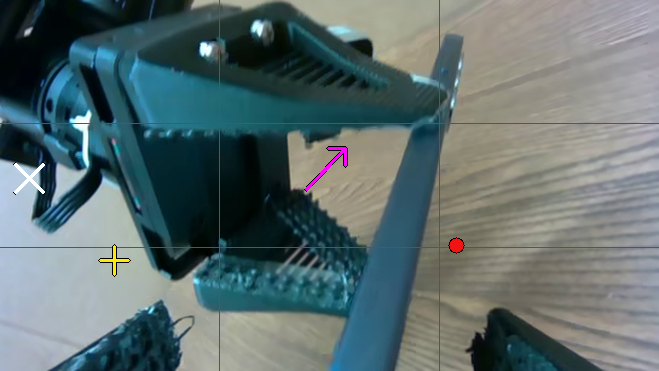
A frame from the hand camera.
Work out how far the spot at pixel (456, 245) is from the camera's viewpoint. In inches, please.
12.5 inches
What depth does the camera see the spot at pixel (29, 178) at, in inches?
28.1 inches
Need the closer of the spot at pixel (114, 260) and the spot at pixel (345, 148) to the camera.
The spot at pixel (345, 148)
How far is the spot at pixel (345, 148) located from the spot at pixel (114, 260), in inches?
21.6 inches
